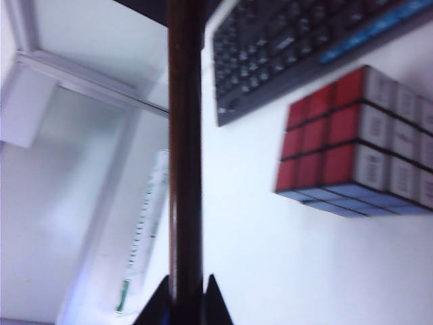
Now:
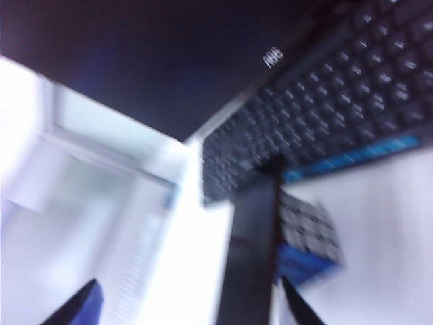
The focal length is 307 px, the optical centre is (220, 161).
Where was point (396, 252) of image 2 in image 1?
out of view
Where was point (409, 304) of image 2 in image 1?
out of view
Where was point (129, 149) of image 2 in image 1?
[125, 72]
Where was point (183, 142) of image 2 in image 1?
hidden
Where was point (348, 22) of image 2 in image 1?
out of view
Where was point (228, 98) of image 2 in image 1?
out of view
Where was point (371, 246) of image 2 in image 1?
out of view
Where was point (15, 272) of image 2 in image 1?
[11, 216]
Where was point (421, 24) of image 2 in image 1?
out of view
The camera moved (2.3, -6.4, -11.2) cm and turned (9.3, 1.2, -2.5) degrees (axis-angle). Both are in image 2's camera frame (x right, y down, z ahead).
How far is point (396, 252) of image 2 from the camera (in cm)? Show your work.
Match in image 1: out of view, so can't triangulate
Depth by eye ≈ 21.5 cm
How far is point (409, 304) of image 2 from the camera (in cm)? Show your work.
Match in image 1: out of view, so can't triangulate
Depth by eye ≈ 19.3 cm
